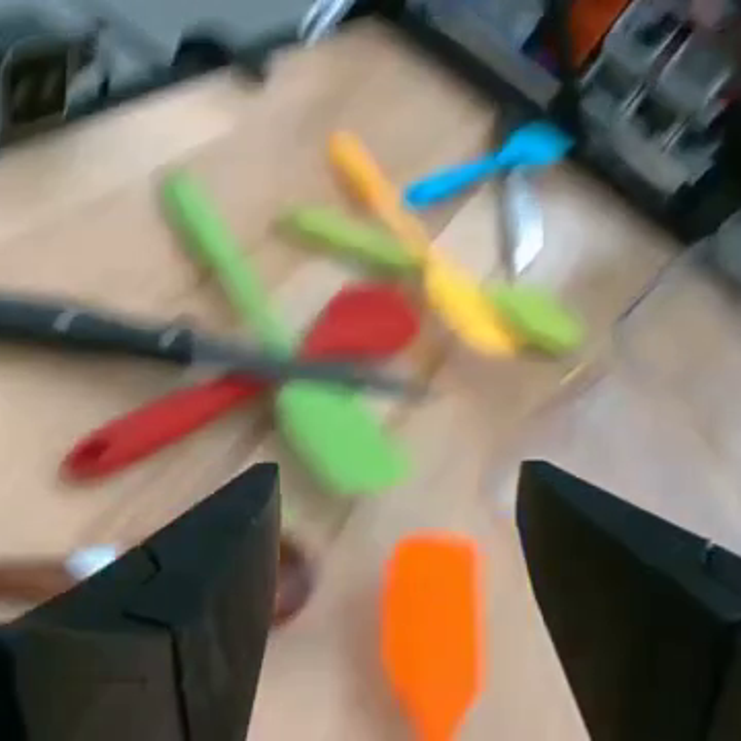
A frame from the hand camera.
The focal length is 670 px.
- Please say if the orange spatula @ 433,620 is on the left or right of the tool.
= right
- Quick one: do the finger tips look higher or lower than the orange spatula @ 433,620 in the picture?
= higher
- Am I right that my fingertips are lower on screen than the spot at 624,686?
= no
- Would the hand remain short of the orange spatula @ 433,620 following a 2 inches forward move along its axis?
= yes
